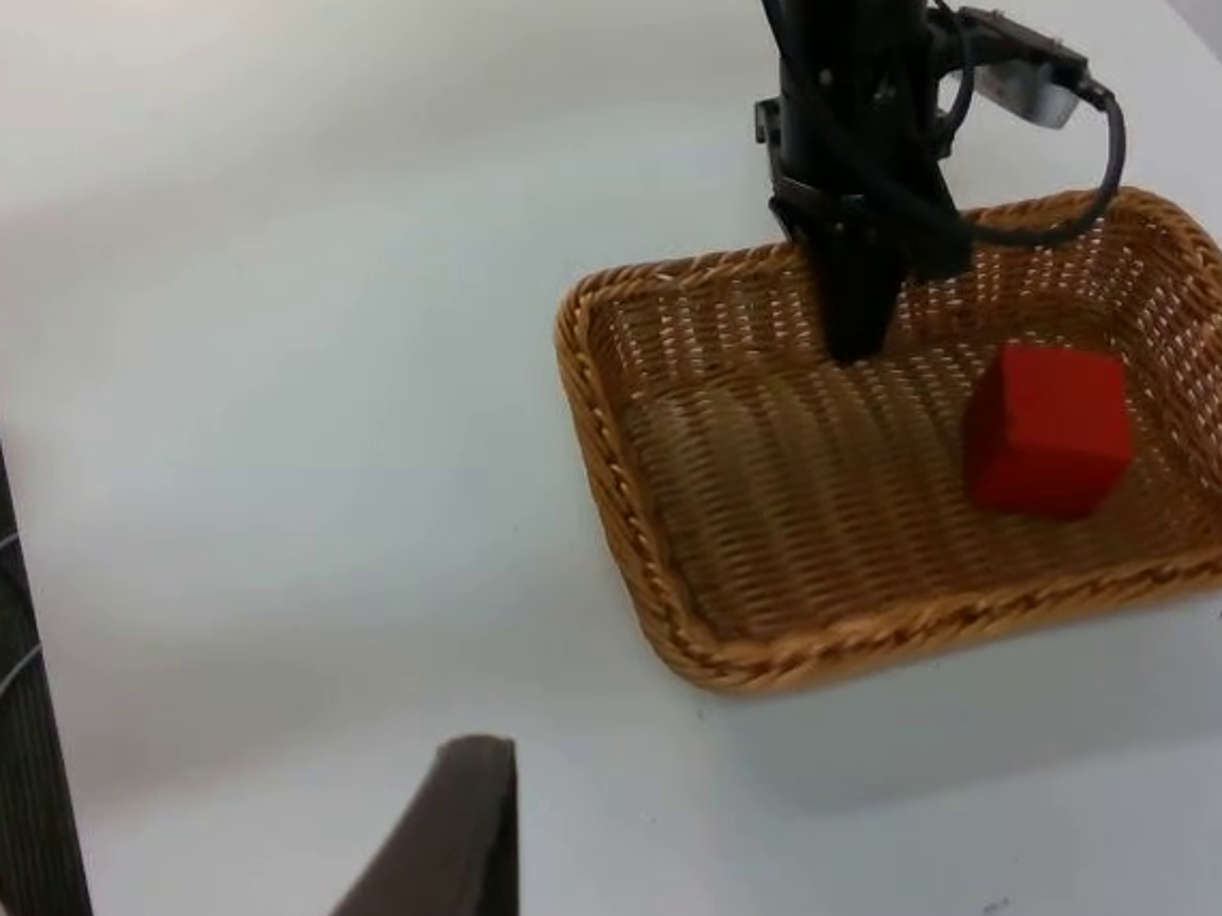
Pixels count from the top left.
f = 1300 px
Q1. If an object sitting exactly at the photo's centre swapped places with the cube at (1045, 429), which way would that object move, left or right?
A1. right

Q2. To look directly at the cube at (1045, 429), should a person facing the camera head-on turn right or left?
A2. left

